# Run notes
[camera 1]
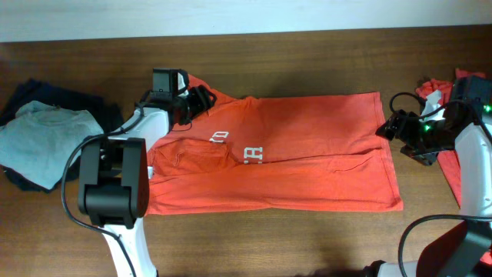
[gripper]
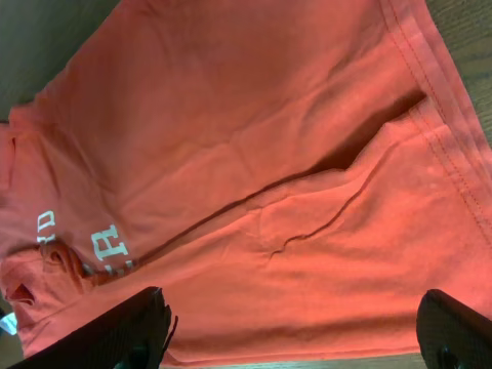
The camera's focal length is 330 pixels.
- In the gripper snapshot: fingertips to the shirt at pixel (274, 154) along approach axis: 0.171 m
